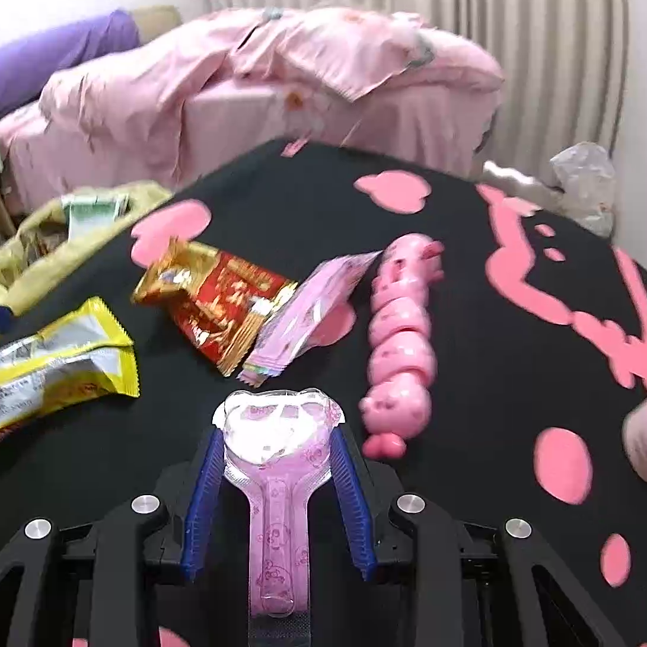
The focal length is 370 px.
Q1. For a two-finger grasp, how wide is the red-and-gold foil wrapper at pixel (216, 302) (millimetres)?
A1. roughly 55 millimetres

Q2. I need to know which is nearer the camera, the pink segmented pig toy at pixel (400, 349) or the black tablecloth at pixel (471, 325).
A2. the pink segmented pig toy

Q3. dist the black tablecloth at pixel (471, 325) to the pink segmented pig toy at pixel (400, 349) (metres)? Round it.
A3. roughly 0.08 metres

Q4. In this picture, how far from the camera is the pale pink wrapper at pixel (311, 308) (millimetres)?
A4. roughly 184 millimetres

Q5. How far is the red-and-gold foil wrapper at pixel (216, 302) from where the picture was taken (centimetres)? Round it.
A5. roughly 20 centimetres

